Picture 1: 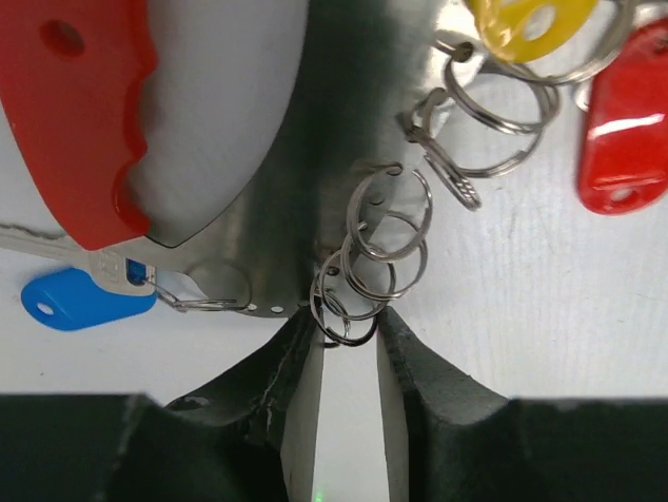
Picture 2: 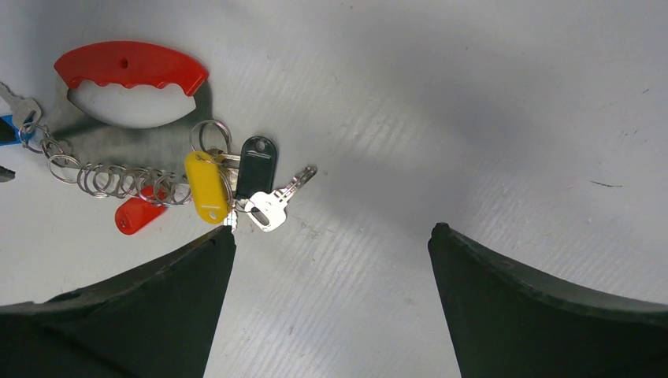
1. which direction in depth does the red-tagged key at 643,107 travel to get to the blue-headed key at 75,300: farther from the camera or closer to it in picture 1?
farther
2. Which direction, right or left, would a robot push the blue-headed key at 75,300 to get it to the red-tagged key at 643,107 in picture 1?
right
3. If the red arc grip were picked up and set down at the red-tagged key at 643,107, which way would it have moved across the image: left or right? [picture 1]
right
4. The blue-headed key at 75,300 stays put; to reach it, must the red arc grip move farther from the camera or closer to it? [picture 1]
farther
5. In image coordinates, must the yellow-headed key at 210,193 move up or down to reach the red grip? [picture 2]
up
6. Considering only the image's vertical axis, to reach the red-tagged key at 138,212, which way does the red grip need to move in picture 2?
down
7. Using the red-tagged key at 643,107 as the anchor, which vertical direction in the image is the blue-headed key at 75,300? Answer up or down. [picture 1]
down
